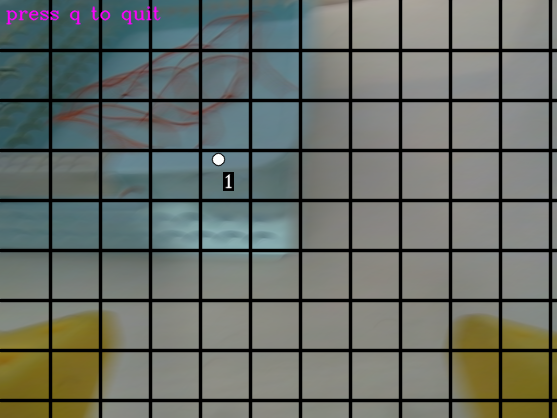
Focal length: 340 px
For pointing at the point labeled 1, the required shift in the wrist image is up.
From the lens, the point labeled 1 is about 4 in away.
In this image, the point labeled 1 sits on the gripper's left.
